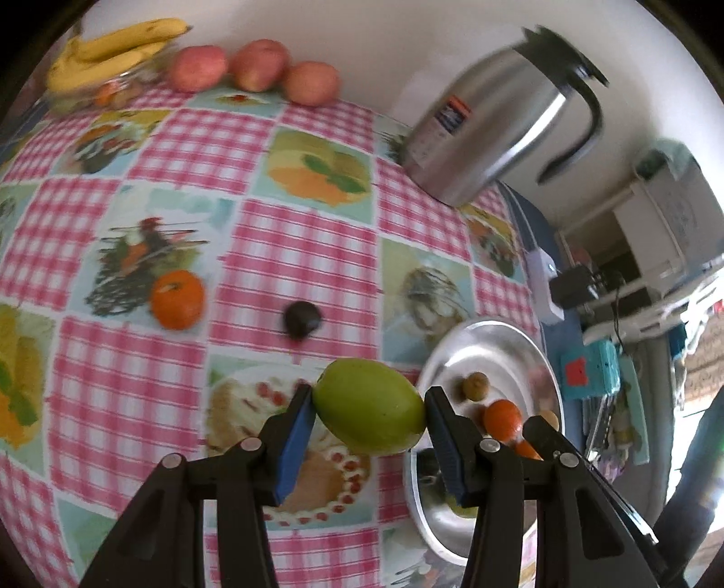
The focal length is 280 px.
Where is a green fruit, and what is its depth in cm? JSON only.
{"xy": [368, 405], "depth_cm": 10.1}
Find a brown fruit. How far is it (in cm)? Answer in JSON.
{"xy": [310, 82], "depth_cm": 23.8}
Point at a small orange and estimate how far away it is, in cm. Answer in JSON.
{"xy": [177, 292], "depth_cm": 13.1}
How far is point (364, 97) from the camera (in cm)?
32.0
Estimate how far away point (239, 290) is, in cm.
17.7
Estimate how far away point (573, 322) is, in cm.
42.1
